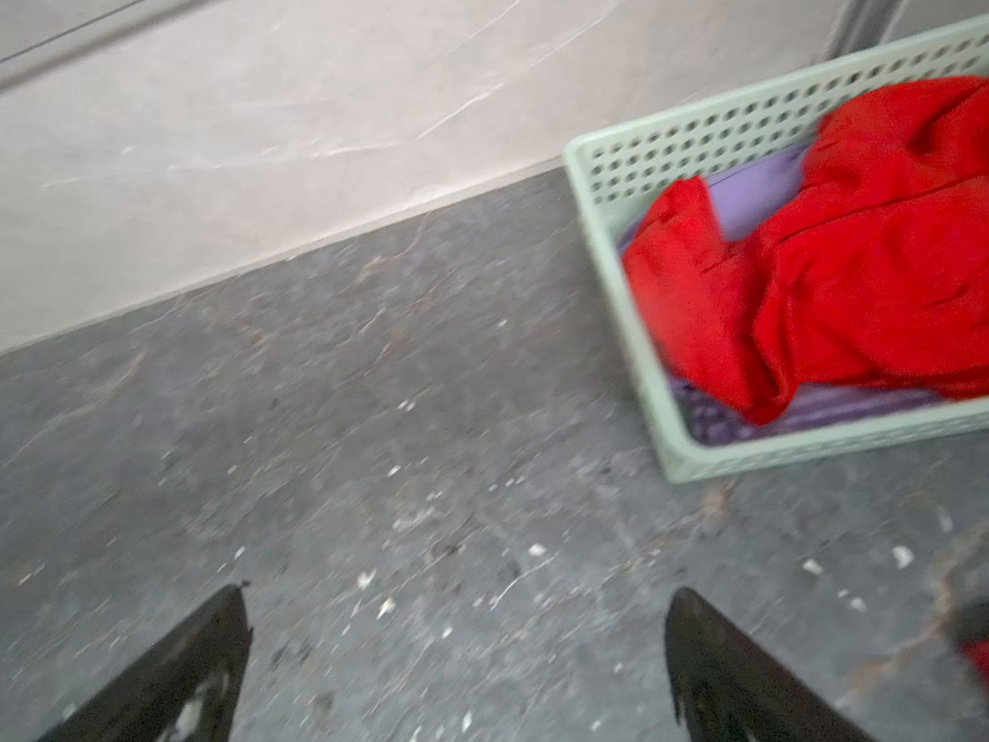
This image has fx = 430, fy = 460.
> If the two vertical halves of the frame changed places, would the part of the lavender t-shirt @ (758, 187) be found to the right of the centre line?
no
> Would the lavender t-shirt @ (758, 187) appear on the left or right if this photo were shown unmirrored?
right
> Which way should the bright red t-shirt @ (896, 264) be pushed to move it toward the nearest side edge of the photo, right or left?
right
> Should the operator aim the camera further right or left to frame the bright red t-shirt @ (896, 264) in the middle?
right
